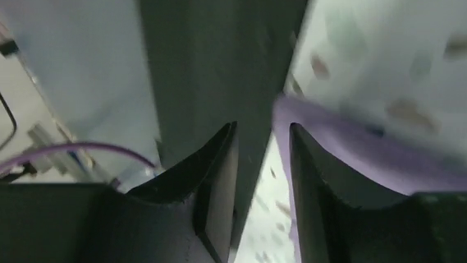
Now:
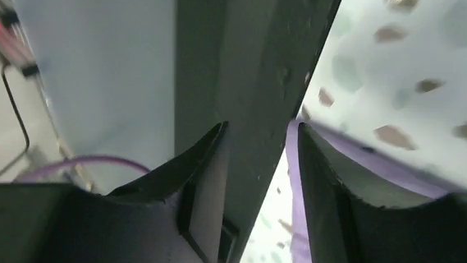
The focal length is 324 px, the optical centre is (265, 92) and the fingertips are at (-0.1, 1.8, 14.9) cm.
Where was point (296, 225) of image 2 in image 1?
[293, 212]
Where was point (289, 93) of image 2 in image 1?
[274, 64]
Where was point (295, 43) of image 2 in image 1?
out of view
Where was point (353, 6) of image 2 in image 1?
out of view
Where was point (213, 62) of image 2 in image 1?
[183, 27]
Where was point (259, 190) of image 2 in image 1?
[252, 172]
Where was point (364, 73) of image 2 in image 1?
[370, 35]
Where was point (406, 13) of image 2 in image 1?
out of view
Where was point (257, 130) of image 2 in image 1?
[241, 107]
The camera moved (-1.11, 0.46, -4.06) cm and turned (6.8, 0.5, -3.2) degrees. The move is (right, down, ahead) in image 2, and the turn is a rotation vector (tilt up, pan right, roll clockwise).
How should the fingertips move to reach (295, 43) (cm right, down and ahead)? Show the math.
Match in image 1: out of view, so can't triangulate
Depth by eye ≈ 18.7 cm
Right of the camera = (x - centre x) × depth / focal length = (295 - 265) × 18.7 / 324 = 1.7 cm
Down from the camera = (y - centre y) × depth / focal length = (43 - 92) × 18.7 / 324 = -2.8 cm
Offset = (right, down, depth) - fingertips = (1.7, -2.8, 18.7) - (-0.1, 1.8, 14.9) = (1.8, -4.6, 3.8) cm
Between the fingers? no
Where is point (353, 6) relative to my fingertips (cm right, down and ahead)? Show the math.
Match in image 1: out of view, so can't triangulate
Depth by eye ≈ 15.6 cm
Right of the camera = (x - centre x) × depth / focal length = (353 - 265) × 15.6 / 324 = 4.2 cm
Down from the camera = (y - centre y) × depth / focal length = (6 - 92) × 15.6 / 324 = -4.1 cm
Offset = (right, down, depth) - fingertips = (4.2, -4.1, 15.6) - (-0.1, 1.8, 14.9) = (4.3, -5.9, 0.7) cm
Between the fingers? no
